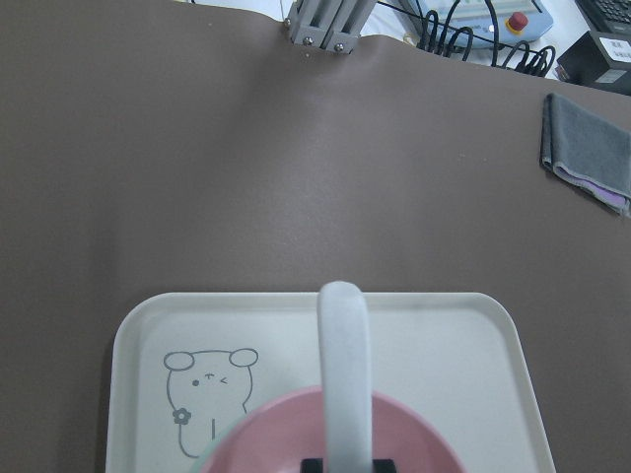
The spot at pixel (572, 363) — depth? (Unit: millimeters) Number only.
404
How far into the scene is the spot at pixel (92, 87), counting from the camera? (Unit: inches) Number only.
13.8
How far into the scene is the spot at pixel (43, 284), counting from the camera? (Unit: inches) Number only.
11.0
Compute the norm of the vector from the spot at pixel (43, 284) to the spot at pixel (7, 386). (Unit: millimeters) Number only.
61
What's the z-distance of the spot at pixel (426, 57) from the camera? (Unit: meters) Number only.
0.517
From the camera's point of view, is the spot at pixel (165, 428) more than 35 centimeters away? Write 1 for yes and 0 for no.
0
